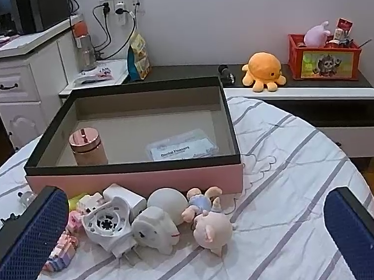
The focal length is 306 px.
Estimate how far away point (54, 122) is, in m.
0.46
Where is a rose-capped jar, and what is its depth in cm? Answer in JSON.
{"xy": [87, 145], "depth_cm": 39.6}
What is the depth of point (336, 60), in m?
1.30
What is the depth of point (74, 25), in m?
1.48
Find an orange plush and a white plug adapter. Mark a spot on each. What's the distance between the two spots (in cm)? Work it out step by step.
Orange plush: at (263, 71), depth ~ 128.8 cm
White plug adapter: at (107, 223), depth ~ 31.4 cm
Difference in the image plane ~ 47.4 cm
Depth difference = 128.8 - 31.4 = 97.4 cm
Straight-line distance = sqrt(difference in the image plane**2 + depth difference**2) = sqrt(47.4**2 + 97.4**2) = 108.3 cm
